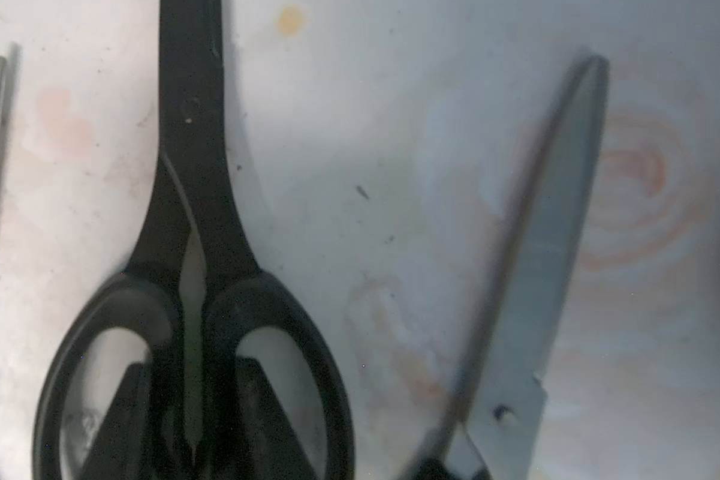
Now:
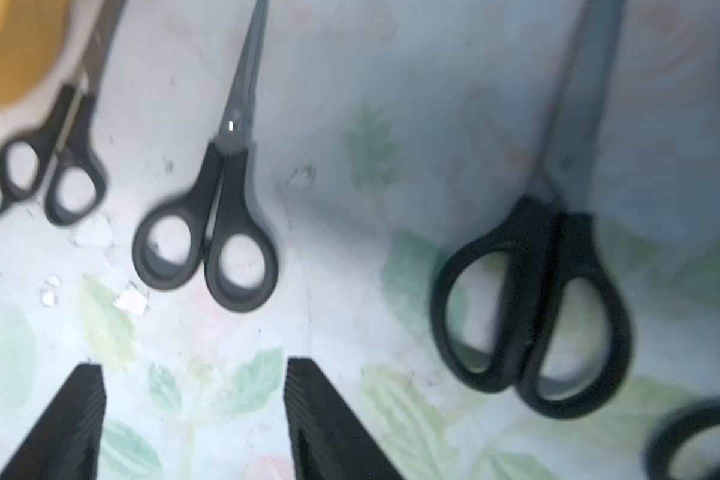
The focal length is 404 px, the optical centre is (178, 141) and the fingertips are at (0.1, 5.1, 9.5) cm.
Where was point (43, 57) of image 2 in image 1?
out of view
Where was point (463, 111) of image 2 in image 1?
[347, 314]
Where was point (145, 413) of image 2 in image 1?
out of view
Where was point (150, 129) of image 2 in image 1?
out of view
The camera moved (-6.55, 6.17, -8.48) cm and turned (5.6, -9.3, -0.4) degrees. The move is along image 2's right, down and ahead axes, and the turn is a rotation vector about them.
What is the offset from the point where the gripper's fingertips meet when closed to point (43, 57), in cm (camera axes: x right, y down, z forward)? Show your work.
Same point in image 1: out of view, so can't triangulate
Depth ≈ 18.7 cm
Right of the camera ≈ -6.3 cm
Down from the camera ≈ -3.6 cm
From the fingertips = (right, down, depth) - fingertips = (-6.3, -3.6, 18.7) - (0.1, 5.1, 9.5) = (-6.4, -8.7, 9.2) cm
Between the fingers? no
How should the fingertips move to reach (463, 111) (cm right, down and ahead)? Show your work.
Same point in image 1: (347, 314)
Lens distortion: small
With the camera's turn undone = (347, 314) rotated by (-5.6, 9.3, 0.4) degrees = (441, 383)
Shift in y = 383 - 111 = 272 px
Pixels from centre = 383 - 141 = 242 px
Depth = (focal length · move down - pixels from centre · move ahead) / shift = (404 · 6.17 - 242 · (-8.48)) / 272 = (2492.68 - (-2052.16)) / 272 = 4544.84 / 272 = 16.7 cm
Right of the camera = (x - centre x) · depth / focal length = (463 - 178) · 16.7 / 404 = 11.8 cm
Down from the camera = (y - centre y) · depth / focal length = (111 - 141) · 16.7 / 404 = -1.2 cm
From the fingertips = (right, down, depth) - fingertips = (11.8, -1.2, 16.7) - (0.1, 5.1, 9.5) = (11.7, -6.3, 7.2) cm
Between the fingers? no
